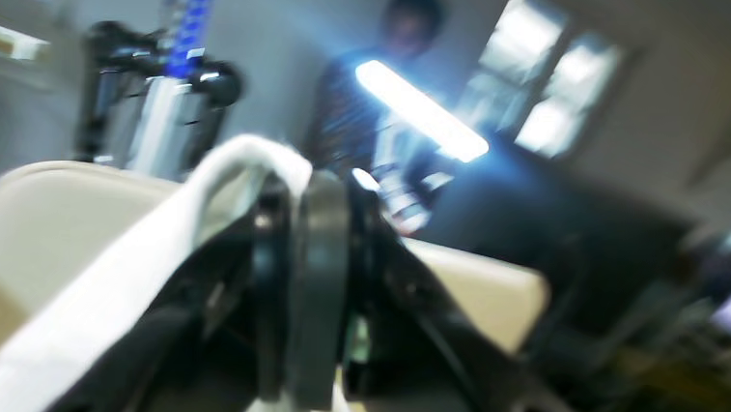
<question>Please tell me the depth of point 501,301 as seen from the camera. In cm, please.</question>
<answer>Somewhere near 70.4 cm.</answer>
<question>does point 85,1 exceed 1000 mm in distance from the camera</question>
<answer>yep</answer>
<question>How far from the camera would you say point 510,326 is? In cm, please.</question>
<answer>Roughly 72.3 cm.</answer>
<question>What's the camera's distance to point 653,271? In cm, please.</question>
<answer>It's 103.1 cm away.</answer>
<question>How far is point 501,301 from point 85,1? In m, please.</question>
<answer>The distance is about 2.147 m.</answer>
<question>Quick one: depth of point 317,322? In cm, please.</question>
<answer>That's 9.2 cm.</answer>
